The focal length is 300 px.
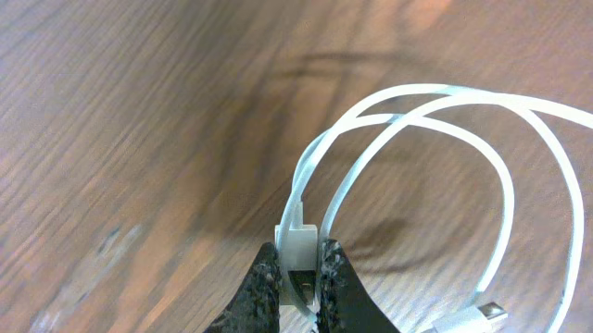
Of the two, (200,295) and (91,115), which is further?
(91,115)

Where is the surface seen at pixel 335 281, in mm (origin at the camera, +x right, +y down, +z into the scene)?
(10, 28, 71)

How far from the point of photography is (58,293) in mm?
169

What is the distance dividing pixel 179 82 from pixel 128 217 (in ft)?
0.279

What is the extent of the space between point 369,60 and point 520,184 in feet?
0.329

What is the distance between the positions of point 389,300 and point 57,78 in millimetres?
241

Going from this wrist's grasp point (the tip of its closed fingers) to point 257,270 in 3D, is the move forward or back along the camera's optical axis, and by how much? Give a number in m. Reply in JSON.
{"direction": "back", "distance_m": 0.017}

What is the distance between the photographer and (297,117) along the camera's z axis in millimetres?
169

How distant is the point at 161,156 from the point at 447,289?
168 millimetres

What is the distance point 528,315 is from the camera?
0.138 meters

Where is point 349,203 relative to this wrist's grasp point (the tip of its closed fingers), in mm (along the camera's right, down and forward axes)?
(29, -15, 63)

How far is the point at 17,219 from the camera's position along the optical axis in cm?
18.1

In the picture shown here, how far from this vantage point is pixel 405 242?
151mm

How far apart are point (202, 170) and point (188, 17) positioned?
10.0 cm

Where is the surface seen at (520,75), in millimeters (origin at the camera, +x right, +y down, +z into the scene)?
(119, -47, 157)

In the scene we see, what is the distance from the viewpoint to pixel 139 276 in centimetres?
16.5

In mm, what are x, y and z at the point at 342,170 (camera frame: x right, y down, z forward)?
(26, 3, 161)

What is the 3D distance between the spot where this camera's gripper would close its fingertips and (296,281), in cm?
2.2

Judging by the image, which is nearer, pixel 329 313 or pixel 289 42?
pixel 329 313

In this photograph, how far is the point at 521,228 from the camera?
14.5 cm

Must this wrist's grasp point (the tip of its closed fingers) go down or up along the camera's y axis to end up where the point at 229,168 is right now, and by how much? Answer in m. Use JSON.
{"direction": "up", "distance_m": 0.033}

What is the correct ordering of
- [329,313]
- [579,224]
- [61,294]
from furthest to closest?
[61,294]
[579,224]
[329,313]

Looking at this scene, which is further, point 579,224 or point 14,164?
point 14,164

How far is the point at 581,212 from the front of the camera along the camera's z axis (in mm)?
143

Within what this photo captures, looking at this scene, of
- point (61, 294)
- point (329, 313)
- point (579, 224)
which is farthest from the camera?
point (61, 294)

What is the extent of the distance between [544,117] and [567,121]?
0.011 meters

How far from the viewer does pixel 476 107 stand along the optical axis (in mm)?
157
